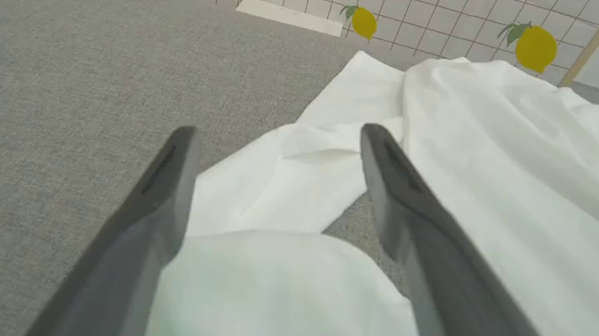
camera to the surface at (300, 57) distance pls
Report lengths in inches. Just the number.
12.4
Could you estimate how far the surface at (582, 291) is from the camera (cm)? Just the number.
22.2
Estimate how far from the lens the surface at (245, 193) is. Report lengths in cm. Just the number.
20.0
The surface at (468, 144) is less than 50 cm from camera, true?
Yes
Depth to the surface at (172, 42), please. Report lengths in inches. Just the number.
11.6
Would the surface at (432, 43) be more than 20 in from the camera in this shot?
Yes
